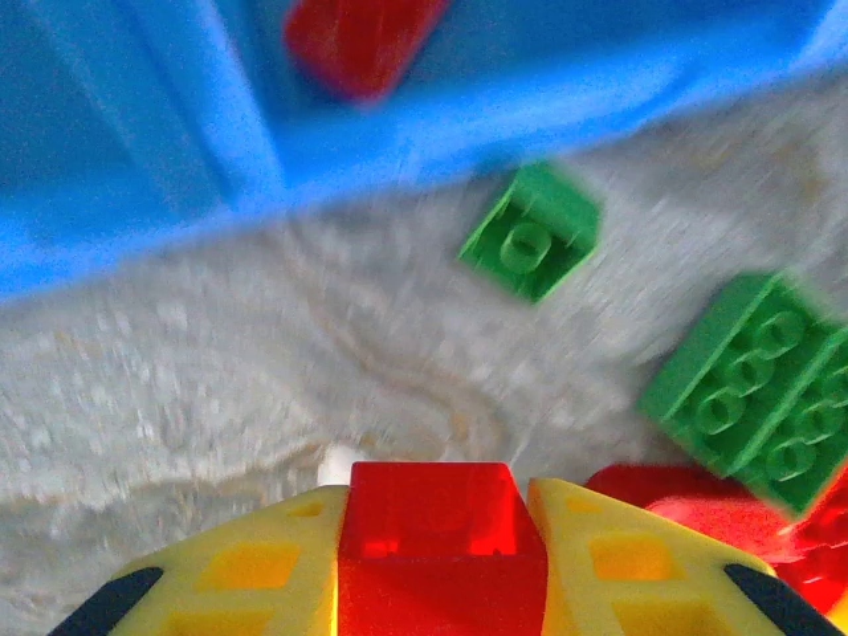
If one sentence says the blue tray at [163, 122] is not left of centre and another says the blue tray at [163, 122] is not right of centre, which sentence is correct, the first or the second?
the second
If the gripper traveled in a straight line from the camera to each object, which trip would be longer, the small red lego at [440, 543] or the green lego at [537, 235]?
the green lego
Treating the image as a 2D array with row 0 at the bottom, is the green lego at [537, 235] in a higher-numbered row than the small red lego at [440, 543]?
yes
